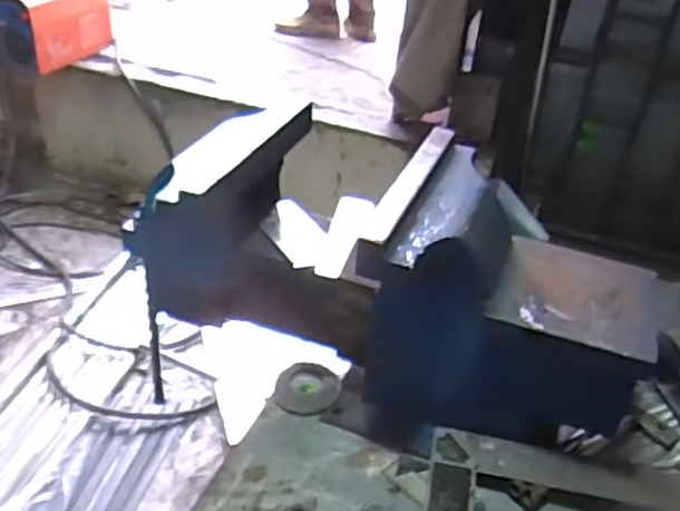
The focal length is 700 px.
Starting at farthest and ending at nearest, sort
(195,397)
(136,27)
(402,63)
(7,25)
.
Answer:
1. (136,27)
2. (7,25)
3. (402,63)
4. (195,397)

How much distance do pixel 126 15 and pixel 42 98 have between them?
0.759 metres

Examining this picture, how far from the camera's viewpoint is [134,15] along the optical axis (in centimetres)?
270.2

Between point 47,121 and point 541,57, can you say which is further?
point 47,121

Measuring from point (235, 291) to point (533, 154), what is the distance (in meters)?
1.217

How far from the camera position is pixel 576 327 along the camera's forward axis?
609mm

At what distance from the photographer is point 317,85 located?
7.666 ft

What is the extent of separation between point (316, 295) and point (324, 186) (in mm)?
1184

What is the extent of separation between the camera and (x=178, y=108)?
6.294ft

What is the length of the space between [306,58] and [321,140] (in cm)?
81.9

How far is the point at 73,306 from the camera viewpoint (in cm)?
164.8

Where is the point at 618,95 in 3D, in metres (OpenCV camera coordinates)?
(0.642, -0.369, 1.605)

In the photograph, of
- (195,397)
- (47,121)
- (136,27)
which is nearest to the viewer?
(195,397)

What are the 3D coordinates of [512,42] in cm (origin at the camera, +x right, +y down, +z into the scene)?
(39.8, -49.1, 160.9)

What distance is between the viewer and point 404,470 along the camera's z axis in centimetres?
70.7

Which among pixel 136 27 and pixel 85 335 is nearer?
pixel 85 335

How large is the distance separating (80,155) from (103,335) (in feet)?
2.619

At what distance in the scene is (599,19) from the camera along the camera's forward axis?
1.531m

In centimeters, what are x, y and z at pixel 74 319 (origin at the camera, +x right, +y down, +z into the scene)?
(-61.4, 14.8, 160.6)

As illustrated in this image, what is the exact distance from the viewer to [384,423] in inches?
29.35

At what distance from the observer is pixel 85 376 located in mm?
1465

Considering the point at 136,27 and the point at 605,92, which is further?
the point at 136,27

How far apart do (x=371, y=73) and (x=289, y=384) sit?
1.932 m
